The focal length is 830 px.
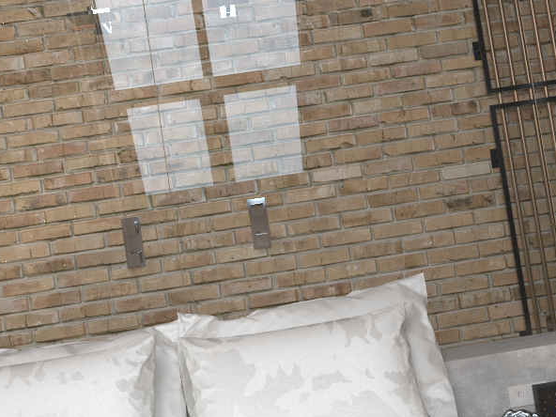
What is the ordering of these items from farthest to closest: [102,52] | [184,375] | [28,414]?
[102,52] → [184,375] → [28,414]

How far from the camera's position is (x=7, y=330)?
9.98 ft

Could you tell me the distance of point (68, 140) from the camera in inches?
120

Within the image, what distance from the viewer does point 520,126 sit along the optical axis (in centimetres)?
313

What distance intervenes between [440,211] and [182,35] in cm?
117

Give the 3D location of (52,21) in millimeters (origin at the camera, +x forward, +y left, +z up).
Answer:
(3042, 836, 693)

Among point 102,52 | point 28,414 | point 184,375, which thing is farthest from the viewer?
point 102,52

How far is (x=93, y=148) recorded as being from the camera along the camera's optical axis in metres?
3.05

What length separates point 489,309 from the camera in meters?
3.13

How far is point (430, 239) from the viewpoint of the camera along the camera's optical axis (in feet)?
10.2

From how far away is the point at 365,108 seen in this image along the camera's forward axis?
3101mm

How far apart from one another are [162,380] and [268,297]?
0.53 metres

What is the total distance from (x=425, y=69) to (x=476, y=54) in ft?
0.66

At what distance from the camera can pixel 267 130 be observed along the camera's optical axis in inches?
121

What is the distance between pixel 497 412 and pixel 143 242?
1381mm

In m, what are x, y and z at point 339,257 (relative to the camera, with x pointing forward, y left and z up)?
(3.10, -0.23, -0.18)

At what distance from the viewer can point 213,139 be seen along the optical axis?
10.1ft

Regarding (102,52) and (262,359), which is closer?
(262,359)

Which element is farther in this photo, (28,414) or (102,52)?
(102,52)

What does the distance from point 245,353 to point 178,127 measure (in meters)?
0.94

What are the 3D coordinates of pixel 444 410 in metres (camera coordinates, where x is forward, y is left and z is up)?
(2.66, -0.52, -0.63)

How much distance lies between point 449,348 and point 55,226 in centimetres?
151

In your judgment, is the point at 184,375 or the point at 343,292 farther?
the point at 343,292
